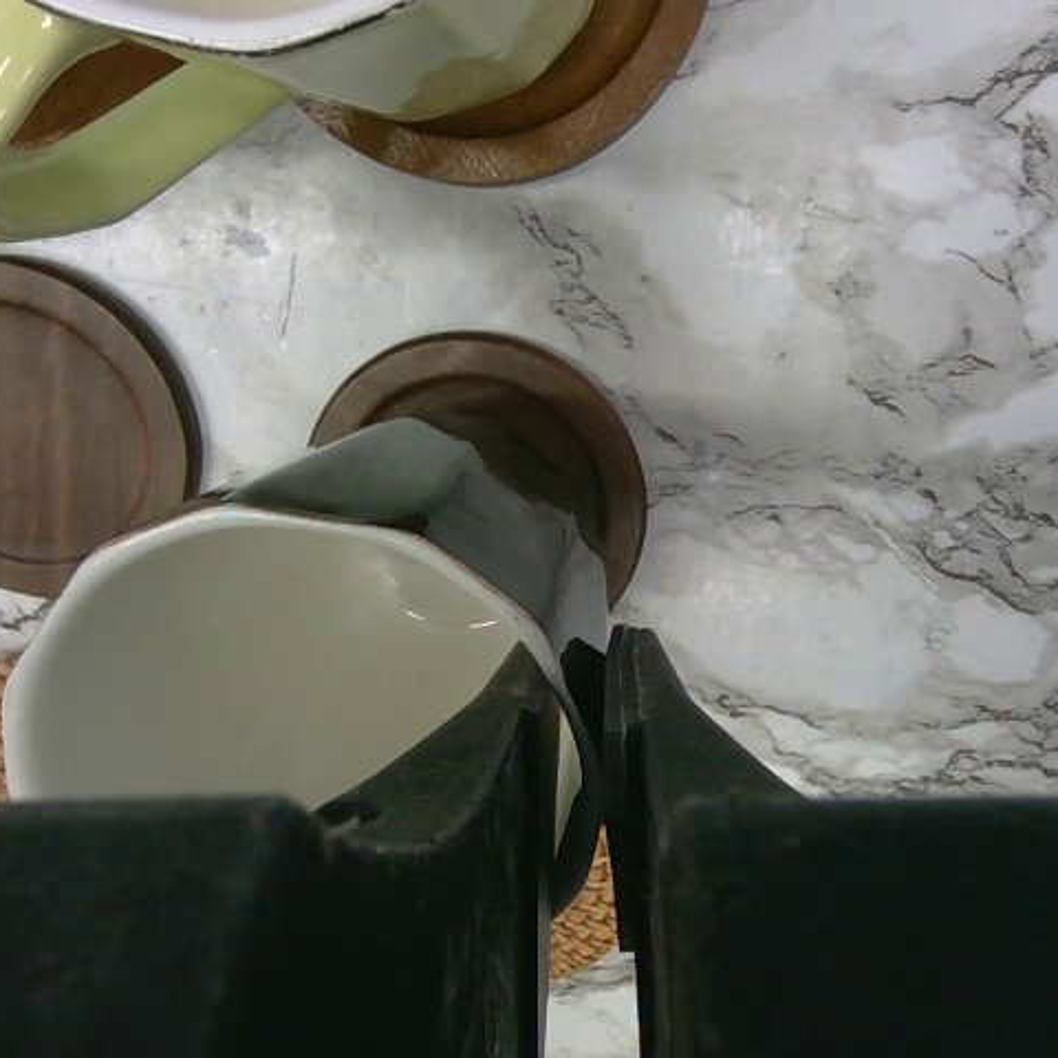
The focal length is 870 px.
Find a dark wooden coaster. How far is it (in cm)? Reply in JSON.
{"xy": [538, 419], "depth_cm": 21.7}
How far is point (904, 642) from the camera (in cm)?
23.9
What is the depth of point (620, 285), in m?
0.213
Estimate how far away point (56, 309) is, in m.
0.213
